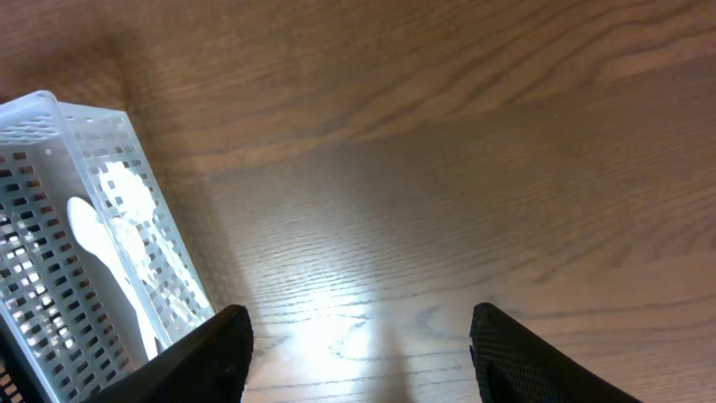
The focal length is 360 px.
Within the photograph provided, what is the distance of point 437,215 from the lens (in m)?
0.350

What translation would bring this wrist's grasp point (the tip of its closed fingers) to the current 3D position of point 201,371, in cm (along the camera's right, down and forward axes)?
(-2.9, -0.3, -2.7)

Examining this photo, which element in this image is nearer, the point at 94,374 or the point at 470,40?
the point at 470,40

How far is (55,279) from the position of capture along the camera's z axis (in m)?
0.336

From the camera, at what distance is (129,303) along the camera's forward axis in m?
0.377

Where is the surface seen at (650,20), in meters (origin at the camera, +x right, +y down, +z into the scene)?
(0.251, -0.152, 0.305)

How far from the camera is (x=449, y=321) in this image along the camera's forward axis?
1.228 ft

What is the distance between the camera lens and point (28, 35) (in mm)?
328

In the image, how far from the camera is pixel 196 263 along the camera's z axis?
14.62 inches

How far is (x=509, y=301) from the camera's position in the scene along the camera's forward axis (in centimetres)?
36.6

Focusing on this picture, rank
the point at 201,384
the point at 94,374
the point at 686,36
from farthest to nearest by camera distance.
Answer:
the point at 94,374 > the point at 686,36 > the point at 201,384

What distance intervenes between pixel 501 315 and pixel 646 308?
15.36 inches

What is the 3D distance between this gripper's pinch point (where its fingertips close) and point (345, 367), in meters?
0.331

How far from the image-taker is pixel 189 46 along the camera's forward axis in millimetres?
325

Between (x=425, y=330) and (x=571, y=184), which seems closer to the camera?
(x=571, y=184)

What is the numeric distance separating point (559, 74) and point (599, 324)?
252 mm

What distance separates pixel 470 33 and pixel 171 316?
14.02 inches

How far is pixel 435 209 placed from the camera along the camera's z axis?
1.144 feet

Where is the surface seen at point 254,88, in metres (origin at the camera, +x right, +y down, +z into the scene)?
(-0.091, -0.101, 0.331)

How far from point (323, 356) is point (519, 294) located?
0.214 m

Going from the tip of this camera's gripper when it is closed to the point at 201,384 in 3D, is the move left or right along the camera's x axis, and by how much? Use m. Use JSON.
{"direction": "left", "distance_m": 0.029}

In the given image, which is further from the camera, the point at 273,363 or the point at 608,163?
the point at 273,363

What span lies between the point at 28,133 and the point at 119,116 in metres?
0.071

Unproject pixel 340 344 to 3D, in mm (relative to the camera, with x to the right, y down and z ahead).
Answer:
(-15, 153, 386)

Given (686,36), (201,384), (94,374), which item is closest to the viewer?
(201,384)

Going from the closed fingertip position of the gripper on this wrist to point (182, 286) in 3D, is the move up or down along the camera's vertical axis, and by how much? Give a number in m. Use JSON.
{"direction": "down", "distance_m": 0.048}

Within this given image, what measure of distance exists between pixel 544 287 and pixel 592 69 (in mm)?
207
